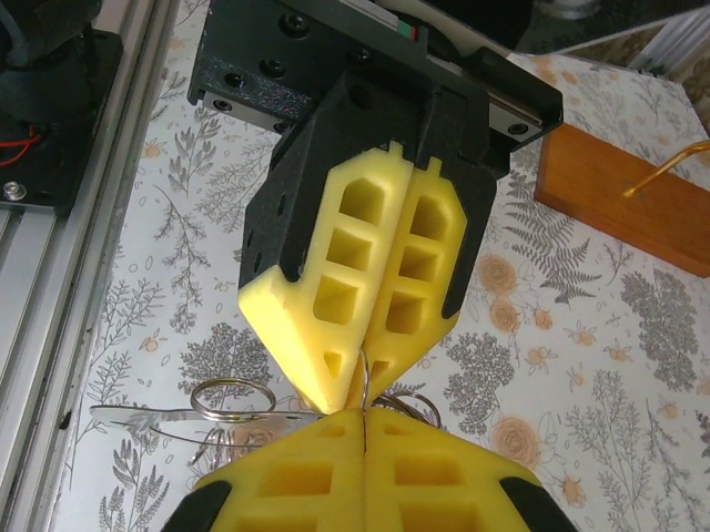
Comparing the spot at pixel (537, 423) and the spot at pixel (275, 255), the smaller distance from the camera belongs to the spot at pixel (275, 255).
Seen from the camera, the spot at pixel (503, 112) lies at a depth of 12.5 centimeters.
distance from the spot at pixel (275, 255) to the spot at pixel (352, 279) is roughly 1.8 centimeters
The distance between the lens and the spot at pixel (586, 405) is 36.4 centimeters.
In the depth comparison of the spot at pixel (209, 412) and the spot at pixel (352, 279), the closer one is the spot at pixel (352, 279).
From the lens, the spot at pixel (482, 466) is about 6.6 centimeters away.
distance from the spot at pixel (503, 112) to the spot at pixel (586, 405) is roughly 32.6 centimeters
